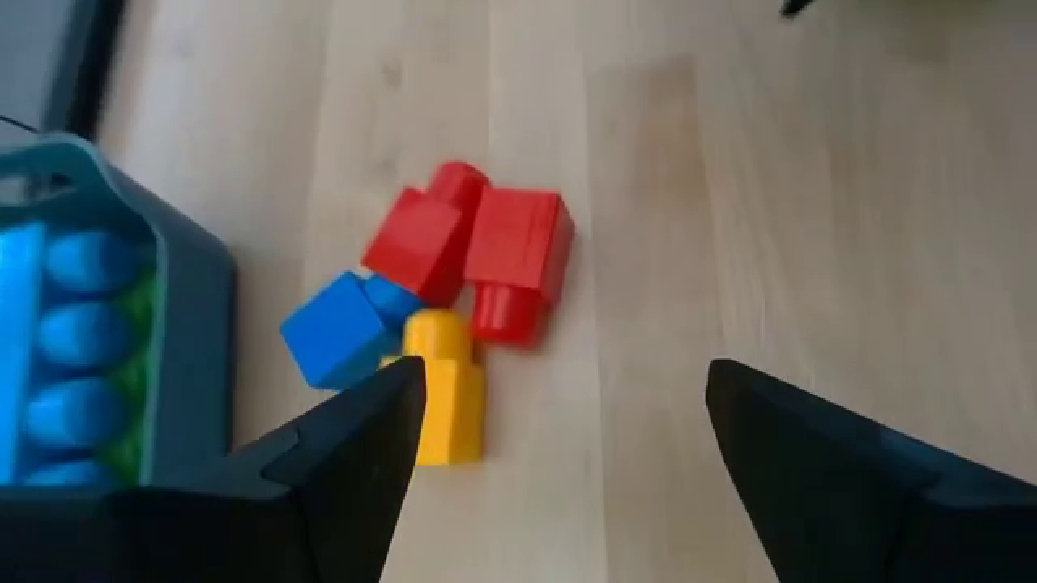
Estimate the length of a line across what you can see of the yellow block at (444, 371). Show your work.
Real size ≈ 5.7 cm
Opposite edges: (436, 308), (456, 464)
Apparent size = √((456 - 436)² + (464 - 308)²) = 157 px
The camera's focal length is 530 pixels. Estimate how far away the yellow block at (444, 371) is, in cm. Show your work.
Distance = focal length · real size / apparent size = 530 · 5.7 / 157 = 19.2 cm
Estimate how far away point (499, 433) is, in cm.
20.8
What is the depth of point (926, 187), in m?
0.188
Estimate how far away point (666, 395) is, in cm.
19.5
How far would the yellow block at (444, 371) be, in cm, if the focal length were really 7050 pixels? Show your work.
Distance = focal length · real size / apparent size = 7050 · 5.7 / 157 = 256.0 cm
